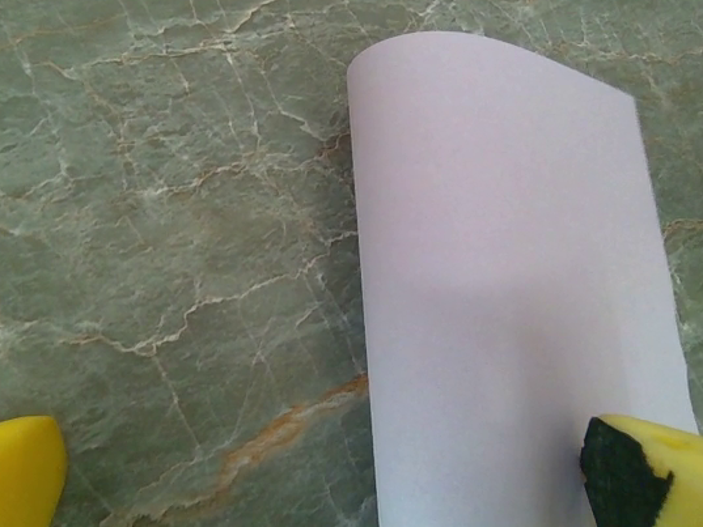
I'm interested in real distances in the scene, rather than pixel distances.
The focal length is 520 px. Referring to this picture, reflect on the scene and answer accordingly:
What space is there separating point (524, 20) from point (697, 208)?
0.256ft

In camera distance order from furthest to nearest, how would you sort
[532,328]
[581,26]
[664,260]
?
[581,26], [664,260], [532,328]

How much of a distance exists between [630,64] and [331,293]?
122mm

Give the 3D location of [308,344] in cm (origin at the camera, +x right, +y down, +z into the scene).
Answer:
(-1.0, 1.8, 11.3)

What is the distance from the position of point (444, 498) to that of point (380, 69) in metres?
0.079

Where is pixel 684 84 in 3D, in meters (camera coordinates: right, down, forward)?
(0.106, -0.058, 0.169)

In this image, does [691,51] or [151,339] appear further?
[691,51]

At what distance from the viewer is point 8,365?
0.092 metres

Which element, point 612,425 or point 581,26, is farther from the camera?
point 581,26

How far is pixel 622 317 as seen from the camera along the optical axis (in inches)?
4.73

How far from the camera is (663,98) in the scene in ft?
0.541

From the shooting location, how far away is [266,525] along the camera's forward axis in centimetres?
10.4

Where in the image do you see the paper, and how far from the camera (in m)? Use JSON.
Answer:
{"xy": [509, 305], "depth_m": 0.098}

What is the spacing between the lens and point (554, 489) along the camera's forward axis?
97mm

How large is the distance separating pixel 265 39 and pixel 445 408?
92mm

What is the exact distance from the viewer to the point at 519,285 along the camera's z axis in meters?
0.100

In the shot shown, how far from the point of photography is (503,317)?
3.81 inches

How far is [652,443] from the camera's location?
82 mm
